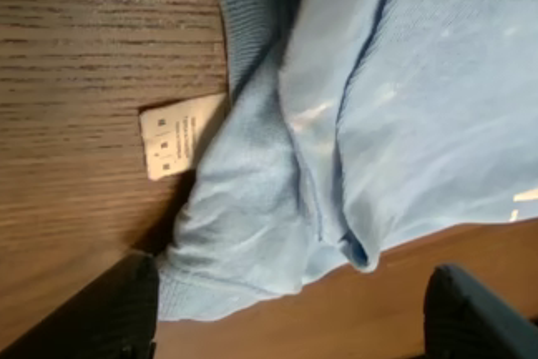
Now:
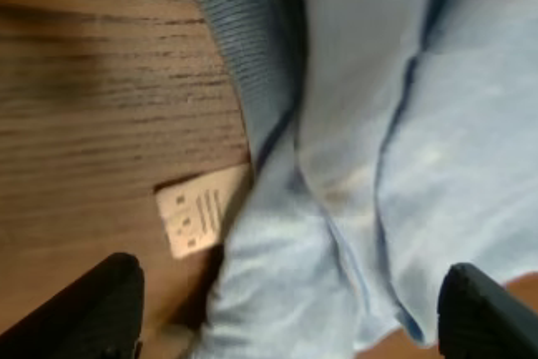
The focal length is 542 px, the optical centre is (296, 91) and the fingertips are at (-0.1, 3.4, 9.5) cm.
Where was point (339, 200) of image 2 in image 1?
[307, 126]
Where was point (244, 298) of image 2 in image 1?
[211, 219]
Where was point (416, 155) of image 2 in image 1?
[375, 92]
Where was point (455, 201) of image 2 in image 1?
[403, 142]
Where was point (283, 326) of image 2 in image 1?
[243, 249]
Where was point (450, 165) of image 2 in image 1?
[402, 105]
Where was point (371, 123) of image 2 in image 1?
[343, 54]
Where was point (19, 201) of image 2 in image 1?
[15, 110]
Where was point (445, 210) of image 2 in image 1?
[394, 150]
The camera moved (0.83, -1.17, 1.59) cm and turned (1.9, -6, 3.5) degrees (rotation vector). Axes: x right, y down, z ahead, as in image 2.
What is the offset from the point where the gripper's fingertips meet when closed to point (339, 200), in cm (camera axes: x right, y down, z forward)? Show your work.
Same point in image 1: (307, 126)
Lens distortion: small
With the camera's turn undone = (307, 126) rotated by (-1.9, 6, -3.5) degrees = (367, 142)
Disparity in y = 142 − 200 = -58 px
Pixels from centre = 142 − 91 = 51 px
Depth = (focal length × move down − pixels from centre × move ahead) / disparity = (542 × (-1.17) − 51 × 1.59) / (-58) = (-634.14 − 81.09) / (-58) = -715.23 / (-58) = 12.3 cm
Right of the camera = (x − centre x) × depth / focal length = (339 − 296) × 12.3 / 542 = 1.0 cm
Down from the camera = (y − centre y) × depth / focal length = (200 − 91) × 12.3 / 542 = 2.5 cm
From the fingertips = (right, down, depth) − fingertips = (1.0, 2.5, 12.3) − (-0.1, 3.4, 9.5) = (1.1, -0.9, 2.8) cm
Would closing now pinch that exact spot? no
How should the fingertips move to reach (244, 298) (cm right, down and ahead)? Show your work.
Same point in image 1: (211, 219)
Lens distortion: small
With the camera's turn undone = (211, 219) rotated by (-1.9, 6, -3.5) degrees = (276, 240)
Disparity in y = 240 − 298 = -58 px
Pixels from centre = 240 − 91 = 149 px
Depth = (focal length × move down − pixels from centre × move ahead) / disparity = (542 × (-1.17) − 149 × 1.59) / (-58) = (-634.14 − 236.91) / (-58) = -871.05 / (-58) = 15.0 cm
Right of the camera = (x − centre x) × depth / focal length = (244 − 296) × 15.0 / 542 = -1.4 cm
Down from the camera = (y − centre y) × depth / focal length = (298 − 91) × 15.0 / 542 = 5.7 cm
From the fingertips = (right, down, depth) − fingertips = (-1.4, 5.7, 15.0) − (-0.1, 3.4, 9.5) = (-1.3, 2.3, 5.5) cm
Would closing now pinch that exact spot? no
